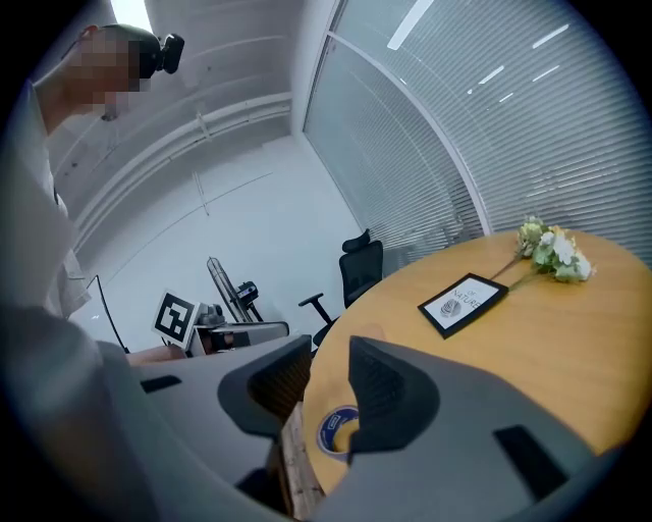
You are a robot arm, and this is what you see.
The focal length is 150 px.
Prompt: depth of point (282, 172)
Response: 60.4 inches.

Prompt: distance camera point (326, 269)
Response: 61.5 inches.

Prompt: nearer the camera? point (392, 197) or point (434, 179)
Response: Point (434, 179).

